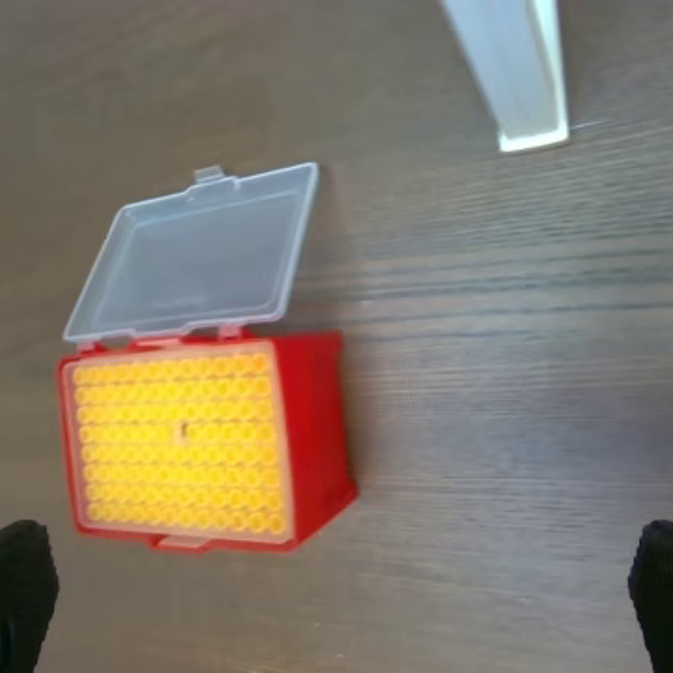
**Question:** I'm aiming for the tip box at pixel (206, 464): left or right from here?
**Answer:** left

**Question:** Looking down the gripper's axis, how far ahead of the tips is the tip box at pixel (206, 464)?
**Answer:** ~12.7 cm

